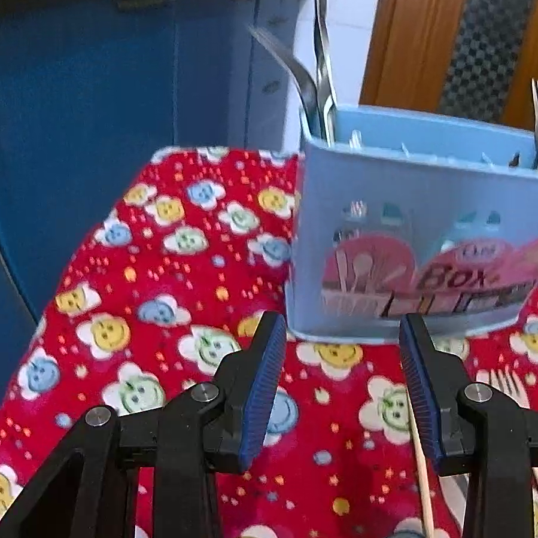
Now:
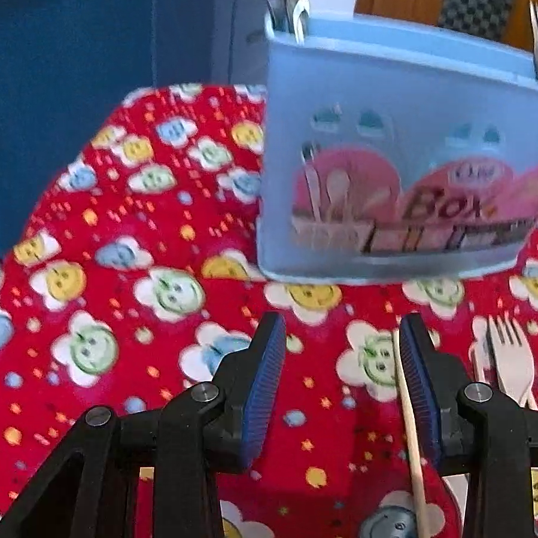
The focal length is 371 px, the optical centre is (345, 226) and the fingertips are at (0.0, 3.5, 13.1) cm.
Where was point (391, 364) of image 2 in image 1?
[405, 413]
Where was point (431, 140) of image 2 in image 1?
[442, 226]
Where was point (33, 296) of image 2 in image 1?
[79, 345]
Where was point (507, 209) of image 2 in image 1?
[507, 276]
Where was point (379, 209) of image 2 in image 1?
[396, 282]
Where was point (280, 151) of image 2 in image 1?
[313, 233]
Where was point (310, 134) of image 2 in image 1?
[340, 223]
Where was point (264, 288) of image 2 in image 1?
[295, 347]
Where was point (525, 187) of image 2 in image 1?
[524, 257]
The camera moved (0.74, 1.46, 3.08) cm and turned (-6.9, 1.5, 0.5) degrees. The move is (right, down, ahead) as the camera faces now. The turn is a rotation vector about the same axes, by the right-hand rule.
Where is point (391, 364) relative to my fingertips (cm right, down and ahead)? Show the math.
Match in image 1: (405, 413)
Lens distortion: too large to triangulate
Depth by eye ≈ 17.3 cm
Right of the camera ≈ 2.3 cm
Down from the camera ≈ 6.8 cm
From the fingertips = (right, down, depth) - fingertips = (2.3, 6.8, 17.3) - (0.0, 3.5, 13.1) = (2.3, 3.3, 4.2) cm
Between the fingers? no
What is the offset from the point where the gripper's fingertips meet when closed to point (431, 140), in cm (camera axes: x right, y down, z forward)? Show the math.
Match in image 1: (442, 226)
Lens distortion: too large to triangulate
Depth by eye ≈ 15.8 cm
Right of the camera ≈ 3.8 cm
Down from the camera ≈ -3.8 cm
From the fingertips = (right, down, depth) - fingertips = (3.8, -3.8, 15.8) - (0.0, 3.5, 13.1) = (3.8, -7.3, 2.7) cm
Between the fingers? no
